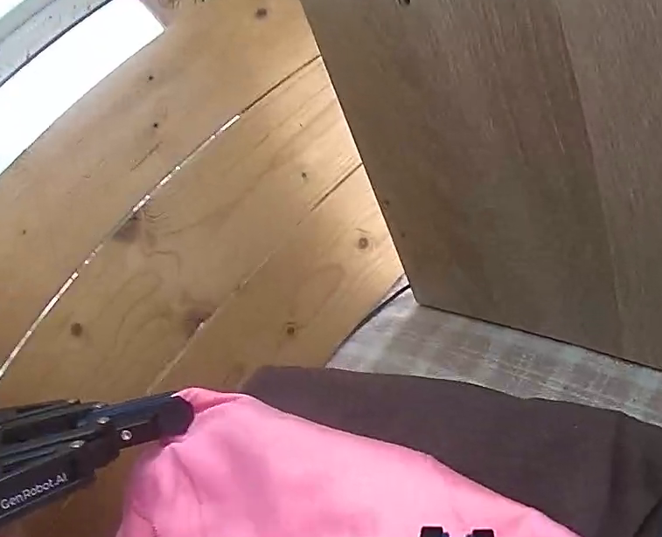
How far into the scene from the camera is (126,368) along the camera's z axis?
1.141ft

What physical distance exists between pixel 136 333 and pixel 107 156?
0.391 feet

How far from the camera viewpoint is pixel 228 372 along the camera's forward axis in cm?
37.5

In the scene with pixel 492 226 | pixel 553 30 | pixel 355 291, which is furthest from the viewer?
pixel 355 291

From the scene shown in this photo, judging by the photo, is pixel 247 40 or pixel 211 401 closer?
pixel 211 401

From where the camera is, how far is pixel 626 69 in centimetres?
18.3

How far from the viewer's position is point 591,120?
0.21 m

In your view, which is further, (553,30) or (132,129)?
(132,129)

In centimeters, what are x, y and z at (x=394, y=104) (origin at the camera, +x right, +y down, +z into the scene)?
(3.4, -10.2, 32.0)

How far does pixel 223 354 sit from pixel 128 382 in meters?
0.07

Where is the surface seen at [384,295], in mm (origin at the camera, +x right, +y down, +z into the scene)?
(41, 21, 415)

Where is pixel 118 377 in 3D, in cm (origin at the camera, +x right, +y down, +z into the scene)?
(-14.8, 6.6, 34.6)

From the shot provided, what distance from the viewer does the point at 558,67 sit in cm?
21.2

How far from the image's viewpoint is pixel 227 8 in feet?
1.15

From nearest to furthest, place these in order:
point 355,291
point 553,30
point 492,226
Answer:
point 553,30
point 492,226
point 355,291

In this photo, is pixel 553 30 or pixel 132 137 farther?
pixel 132 137

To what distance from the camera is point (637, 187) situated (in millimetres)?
208

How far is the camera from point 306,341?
0.40 m

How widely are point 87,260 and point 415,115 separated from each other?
22.4cm

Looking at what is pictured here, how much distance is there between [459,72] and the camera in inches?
10.40

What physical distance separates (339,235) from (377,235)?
0.03m

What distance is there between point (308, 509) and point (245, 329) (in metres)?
0.22

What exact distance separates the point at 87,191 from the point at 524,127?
265 millimetres
